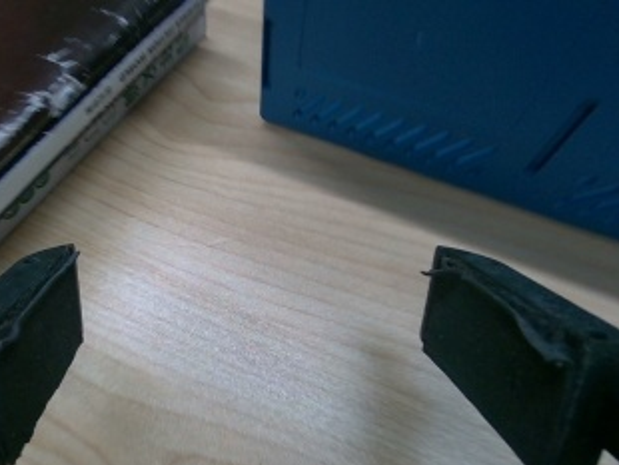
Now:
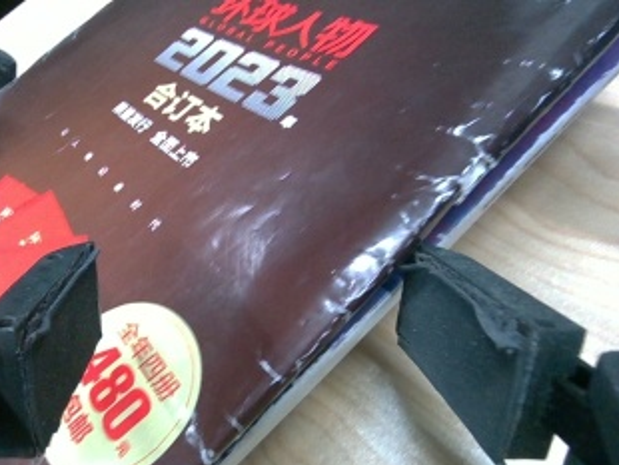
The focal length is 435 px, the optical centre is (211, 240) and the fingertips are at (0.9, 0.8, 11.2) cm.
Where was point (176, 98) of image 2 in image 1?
out of view
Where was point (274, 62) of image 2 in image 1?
out of view
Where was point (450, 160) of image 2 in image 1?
[42, 79]
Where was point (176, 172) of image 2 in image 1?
out of view
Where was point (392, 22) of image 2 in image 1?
out of view
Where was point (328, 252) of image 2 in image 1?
out of view
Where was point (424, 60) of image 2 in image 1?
[44, 4]
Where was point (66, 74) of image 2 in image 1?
out of view
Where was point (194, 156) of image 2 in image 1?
out of view
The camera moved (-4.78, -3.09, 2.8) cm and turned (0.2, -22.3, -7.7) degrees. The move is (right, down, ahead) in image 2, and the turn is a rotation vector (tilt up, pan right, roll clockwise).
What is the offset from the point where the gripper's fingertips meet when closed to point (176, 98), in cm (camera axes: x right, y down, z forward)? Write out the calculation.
Match in image 1: out of view, so can't triangulate
Depth ≈ 16.2 cm
Right of the camera = (x − centre x) × depth / focal length = (176 − 211) × 16.2 / 435 = -1.3 cm
Down from the camera = (y − centre y) × depth / focal length = (98 − 240) × 16.2 / 435 = -5.3 cm
From the fingertips = (right, down, depth) − fingertips = (-1.3, -5.3, 16.2) − (0.9, 0.8, 11.2) = (-2.2, -6.1, 5.0) cm
Is that point where the fingertips would close? no
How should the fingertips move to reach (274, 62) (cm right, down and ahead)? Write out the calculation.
Match in image 1: out of view, so can't triangulate
Depth ≈ 15.2 cm
Right of the camera = (x − centre x) × depth / focal length = (274 − 211) × 15.2 / 435 = 2.2 cm
Down from the camera = (y − centre y) × depth / focal length = (62 − 240) × 15.2 / 435 = -6.2 cm
From the fingertips = (right, down, depth) − fingertips = (2.2, -6.2, 15.2) − (0.9, 0.8, 11.2) = (1.3, -7.0, 4.0) cm
Is that point where the fingertips would close? no
